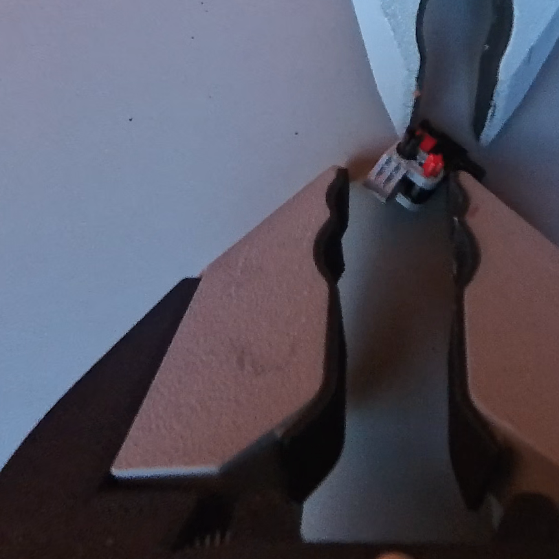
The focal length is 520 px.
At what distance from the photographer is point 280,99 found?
16.2 cm

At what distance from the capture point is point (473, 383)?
0.072 m

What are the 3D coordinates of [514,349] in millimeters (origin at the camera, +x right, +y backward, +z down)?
(37, -75, 11)

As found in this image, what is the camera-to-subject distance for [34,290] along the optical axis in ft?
0.558

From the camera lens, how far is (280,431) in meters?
0.072

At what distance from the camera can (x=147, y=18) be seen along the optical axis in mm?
176

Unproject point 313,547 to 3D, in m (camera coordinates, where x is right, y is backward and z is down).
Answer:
(0.005, -0.057, 0.027)

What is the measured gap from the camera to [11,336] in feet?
0.555

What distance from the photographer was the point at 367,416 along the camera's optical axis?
0.143 meters

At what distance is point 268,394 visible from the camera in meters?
0.078

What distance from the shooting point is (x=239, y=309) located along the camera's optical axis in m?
0.092

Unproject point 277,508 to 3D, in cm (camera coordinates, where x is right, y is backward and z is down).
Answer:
(0.1, -6.4, 2.6)
